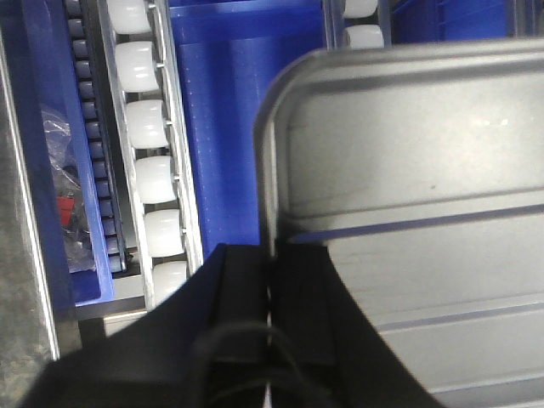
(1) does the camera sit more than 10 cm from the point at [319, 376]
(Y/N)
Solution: N
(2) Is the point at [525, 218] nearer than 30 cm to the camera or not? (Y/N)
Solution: Y
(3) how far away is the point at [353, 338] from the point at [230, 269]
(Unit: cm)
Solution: 3.6 cm or so.
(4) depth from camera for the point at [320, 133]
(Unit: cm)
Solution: 11.3 cm from the camera.
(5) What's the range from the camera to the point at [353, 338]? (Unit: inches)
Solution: 3.0 in.
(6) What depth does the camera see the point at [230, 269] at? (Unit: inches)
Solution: Roughly 4.0 in from the viewpoint.
